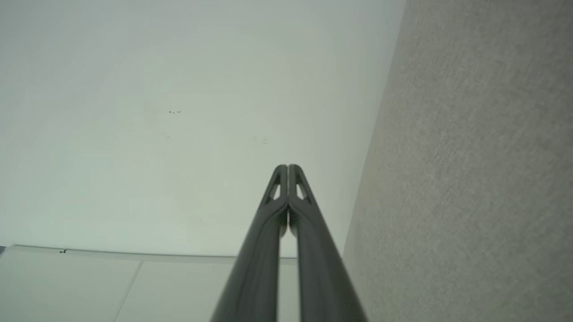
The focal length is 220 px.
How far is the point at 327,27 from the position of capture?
471 millimetres

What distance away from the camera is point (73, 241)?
0.823 metres

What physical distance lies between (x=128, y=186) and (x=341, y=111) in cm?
68.9

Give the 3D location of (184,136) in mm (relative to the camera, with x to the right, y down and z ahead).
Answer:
(-277, -62, 592)

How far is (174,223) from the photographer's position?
0.773m

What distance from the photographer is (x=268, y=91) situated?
0.549m

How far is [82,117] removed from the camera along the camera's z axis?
563mm

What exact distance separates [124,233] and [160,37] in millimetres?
712

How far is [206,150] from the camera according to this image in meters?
0.613

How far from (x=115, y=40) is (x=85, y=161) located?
382 millimetres

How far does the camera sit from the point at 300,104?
0.565 meters

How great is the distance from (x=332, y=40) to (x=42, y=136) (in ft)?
2.730

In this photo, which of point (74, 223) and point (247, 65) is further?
point (74, 223)

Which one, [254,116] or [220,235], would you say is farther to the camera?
[220,235]

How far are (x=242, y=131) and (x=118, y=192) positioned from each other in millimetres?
477

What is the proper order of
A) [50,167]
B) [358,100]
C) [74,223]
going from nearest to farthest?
[358,100] → [50,167] → [74,223]

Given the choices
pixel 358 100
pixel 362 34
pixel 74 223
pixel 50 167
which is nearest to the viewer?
pixel 362 34

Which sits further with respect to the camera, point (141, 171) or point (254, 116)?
point (141, 171)

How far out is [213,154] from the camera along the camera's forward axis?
2.043ft

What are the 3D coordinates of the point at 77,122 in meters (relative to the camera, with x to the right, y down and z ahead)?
(-0.568, -0.101, 0.569)

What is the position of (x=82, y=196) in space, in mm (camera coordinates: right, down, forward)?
(-683, 124, 703)

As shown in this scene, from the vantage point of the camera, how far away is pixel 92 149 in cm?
61.0

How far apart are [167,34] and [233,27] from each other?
149 mm
